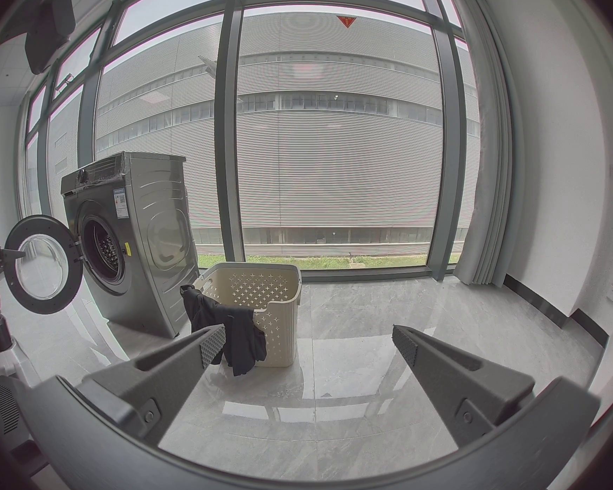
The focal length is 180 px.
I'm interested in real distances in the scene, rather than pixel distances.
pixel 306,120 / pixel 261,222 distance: 70.7 centimeters
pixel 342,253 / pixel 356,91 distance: 108.4 centimeters
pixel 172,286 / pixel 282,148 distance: 96.3 centimeters
